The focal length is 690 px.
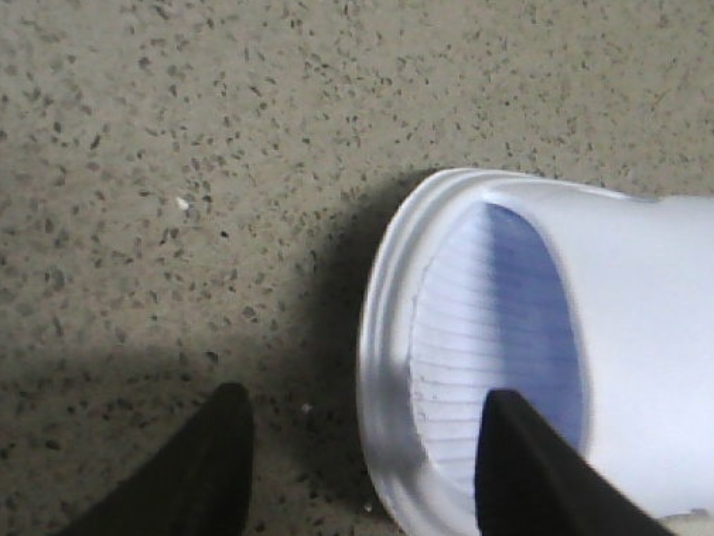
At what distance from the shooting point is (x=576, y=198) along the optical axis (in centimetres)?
18.1

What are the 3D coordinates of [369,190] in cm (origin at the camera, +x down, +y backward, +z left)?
(-2.1, -18.7, -0.3)

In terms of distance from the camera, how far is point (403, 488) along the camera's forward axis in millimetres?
143

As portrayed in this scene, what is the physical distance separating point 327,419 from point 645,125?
0.178m

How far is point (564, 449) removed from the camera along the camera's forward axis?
0.095 meters

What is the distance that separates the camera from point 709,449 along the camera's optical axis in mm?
167

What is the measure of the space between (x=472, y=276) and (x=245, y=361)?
2.33 inches

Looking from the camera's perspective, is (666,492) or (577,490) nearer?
(577,490)

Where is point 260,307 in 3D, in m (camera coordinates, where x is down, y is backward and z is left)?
(0.009, -0.163, 0.022)

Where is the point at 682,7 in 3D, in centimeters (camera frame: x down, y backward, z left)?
(-11.3, -29.9, -14.2)

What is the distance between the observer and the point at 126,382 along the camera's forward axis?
14.4 centimetres

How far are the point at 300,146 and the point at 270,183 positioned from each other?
14 millimetres

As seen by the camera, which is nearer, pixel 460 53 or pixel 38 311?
pixel 38 311

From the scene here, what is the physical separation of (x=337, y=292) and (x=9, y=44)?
0.090m

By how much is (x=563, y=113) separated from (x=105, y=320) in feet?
0.552

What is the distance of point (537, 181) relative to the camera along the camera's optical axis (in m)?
0.188

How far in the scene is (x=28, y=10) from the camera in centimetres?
14.8

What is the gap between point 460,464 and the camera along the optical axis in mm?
155

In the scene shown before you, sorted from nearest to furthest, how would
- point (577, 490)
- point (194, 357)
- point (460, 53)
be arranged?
point (577, 490)
point (194, 357)
point (460, 53)

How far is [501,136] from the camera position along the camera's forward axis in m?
0.220

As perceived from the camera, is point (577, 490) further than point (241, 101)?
No

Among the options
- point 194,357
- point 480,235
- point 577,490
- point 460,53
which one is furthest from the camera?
point 460,53
